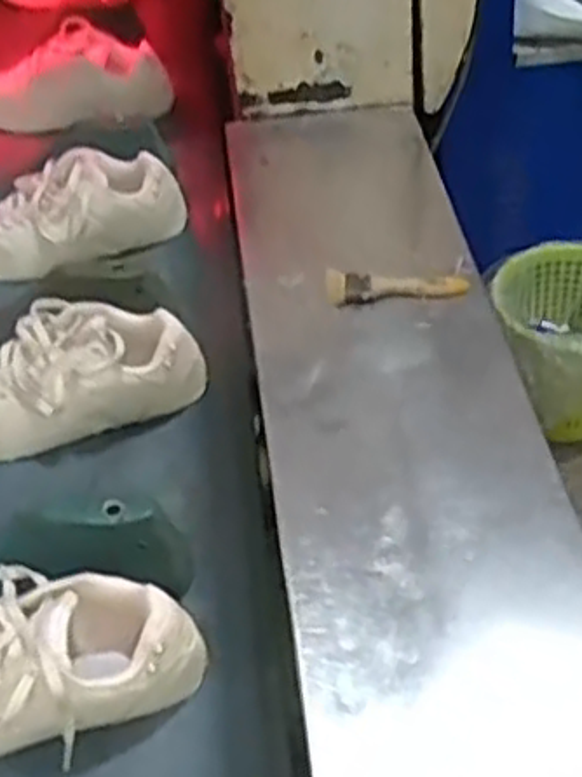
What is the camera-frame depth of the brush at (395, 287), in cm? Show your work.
Edges: (325, 285), (467, 291)
Real size across the line of sight ≈ 14.2 cm
Size in the image = sqrt((467 - 325)^2 + (291 - 285)^2) = 142 px
Focal length ≈ 990 px
Distance from the camera = focal length * real size / size in the image = 990 * 14.2 / 142 = 99.0 cm
